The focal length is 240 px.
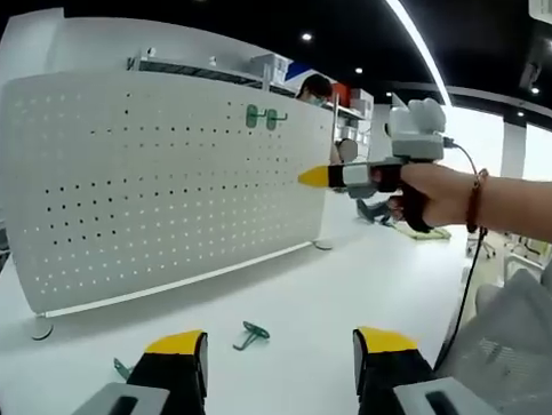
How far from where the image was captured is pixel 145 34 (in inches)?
76.75

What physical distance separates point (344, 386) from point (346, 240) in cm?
52.5

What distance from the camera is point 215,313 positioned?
355 millimetres

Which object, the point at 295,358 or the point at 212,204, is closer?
the point at 295,358

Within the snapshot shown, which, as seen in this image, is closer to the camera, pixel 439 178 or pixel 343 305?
pixel 439 178

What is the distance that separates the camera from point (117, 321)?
28.6 centimetres

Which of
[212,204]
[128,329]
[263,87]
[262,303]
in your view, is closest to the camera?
[128,329]

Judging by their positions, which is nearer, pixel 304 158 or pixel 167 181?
pixel 167 181

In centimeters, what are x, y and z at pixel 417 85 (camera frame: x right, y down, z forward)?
(305.9, -270.2, 411.1)

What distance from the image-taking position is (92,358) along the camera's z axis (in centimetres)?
20.3

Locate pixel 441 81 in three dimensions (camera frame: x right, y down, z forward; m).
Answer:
(2.868, -2.237, 3.057)

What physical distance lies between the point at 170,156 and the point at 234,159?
0.126m

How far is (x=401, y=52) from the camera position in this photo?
305.8cm

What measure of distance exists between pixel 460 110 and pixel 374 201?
4.919 metres

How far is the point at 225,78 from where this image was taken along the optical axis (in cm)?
256.2

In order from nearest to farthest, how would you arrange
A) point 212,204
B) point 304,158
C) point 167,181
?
point 167,181
point 212,204
point 304,158

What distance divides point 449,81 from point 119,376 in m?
5.617

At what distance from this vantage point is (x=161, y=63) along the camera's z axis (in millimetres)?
1781

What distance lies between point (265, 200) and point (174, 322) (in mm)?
309

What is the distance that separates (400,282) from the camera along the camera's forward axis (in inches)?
18.94

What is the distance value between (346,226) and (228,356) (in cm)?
68.3

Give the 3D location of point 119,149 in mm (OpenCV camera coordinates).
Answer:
(-229, -88, 294)

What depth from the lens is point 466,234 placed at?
879 mm
